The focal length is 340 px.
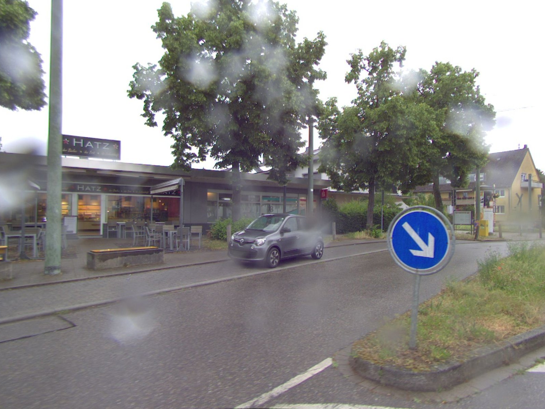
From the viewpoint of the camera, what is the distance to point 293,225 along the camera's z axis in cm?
1123

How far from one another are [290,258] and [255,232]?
1.92 metres

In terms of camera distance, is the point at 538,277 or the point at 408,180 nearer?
the point at 538,277

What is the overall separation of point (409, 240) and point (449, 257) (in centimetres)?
40

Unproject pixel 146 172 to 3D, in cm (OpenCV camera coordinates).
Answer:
(-694, -170, 1818)

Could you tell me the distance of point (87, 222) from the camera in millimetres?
20565

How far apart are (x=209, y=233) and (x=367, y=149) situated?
11257mm

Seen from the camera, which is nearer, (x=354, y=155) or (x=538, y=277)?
(x=538, y=277)

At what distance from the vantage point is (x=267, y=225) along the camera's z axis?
11.6 meters

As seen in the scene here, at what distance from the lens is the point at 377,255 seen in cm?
366

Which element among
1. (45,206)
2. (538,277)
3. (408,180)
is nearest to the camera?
(538,277)

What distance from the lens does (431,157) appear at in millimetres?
23649

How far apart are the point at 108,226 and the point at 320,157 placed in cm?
1347

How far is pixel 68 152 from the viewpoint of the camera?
1622 cm

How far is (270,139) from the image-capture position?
17.2 meters

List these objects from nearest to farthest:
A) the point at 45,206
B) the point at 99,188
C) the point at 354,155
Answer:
the point at 45,206, the point at 99,188, the point at 354,155

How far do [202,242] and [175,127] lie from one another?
5.97m

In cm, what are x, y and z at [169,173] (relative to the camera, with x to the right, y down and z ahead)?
(-590, -168, 1887)

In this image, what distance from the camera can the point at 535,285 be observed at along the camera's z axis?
6.16 metres

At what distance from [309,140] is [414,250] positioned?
15.7 metres

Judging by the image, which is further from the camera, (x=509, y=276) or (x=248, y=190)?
(x=248, y=190)

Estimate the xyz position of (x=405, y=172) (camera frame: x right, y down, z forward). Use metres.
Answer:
(9.37, -2.13, 24.02)

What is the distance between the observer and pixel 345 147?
20.3 metres
